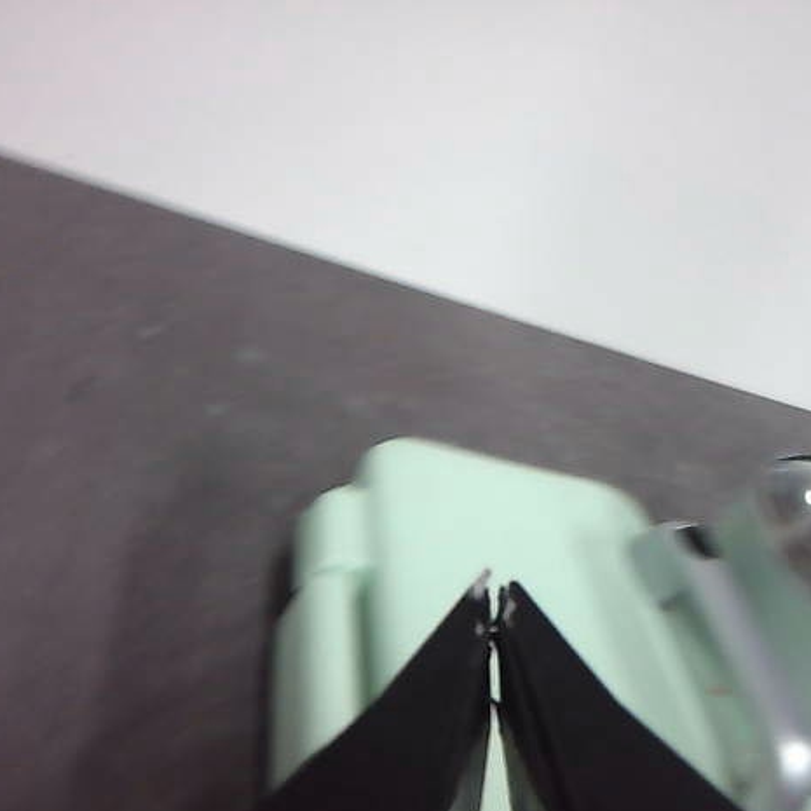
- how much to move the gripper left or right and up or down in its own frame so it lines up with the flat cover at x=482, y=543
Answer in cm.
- left by 0.7 cm, down by 10.8 cm
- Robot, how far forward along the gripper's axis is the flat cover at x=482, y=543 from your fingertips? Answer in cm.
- 21.2 cm
